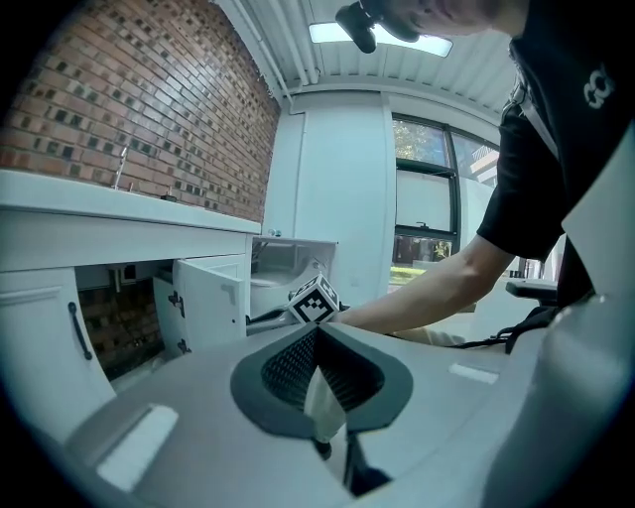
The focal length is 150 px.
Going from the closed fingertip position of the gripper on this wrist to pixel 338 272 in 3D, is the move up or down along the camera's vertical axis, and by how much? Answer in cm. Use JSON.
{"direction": "down", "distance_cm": 17.6}

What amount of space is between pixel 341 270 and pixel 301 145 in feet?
5.00

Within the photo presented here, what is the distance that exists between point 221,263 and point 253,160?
4.101ft

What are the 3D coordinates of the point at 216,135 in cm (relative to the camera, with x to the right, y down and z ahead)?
(-72.3, -82.8, 79.8)

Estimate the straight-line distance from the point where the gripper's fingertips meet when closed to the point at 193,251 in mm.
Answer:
477

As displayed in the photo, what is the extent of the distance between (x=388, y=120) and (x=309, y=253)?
1.89 metres

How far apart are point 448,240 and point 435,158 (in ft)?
3.51

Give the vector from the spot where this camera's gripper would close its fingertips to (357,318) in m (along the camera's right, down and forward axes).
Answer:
(0.070, 0.080, 0.161)

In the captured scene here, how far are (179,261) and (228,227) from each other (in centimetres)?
20.2

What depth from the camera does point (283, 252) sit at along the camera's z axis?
132.2 cm

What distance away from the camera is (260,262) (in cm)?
133.5

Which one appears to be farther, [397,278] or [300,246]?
[397,278]

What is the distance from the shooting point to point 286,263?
1.31 meters

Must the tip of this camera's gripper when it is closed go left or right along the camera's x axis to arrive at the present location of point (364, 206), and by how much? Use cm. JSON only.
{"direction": "right", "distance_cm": 48.4}

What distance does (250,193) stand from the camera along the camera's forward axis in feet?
4.40

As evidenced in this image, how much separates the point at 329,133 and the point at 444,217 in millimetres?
1739

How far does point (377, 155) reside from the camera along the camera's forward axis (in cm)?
145.2

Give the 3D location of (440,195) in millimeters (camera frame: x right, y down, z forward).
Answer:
(1534, -686, 1514)

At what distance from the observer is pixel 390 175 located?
1.45 m

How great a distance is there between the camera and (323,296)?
0.26 m

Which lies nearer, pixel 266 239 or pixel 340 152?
pixel 266 239

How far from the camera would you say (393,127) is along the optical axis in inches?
59.04

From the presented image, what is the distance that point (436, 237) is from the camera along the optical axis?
1.57m

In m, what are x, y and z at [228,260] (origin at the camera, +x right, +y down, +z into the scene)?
(-0.350, 0.039, 0.542)
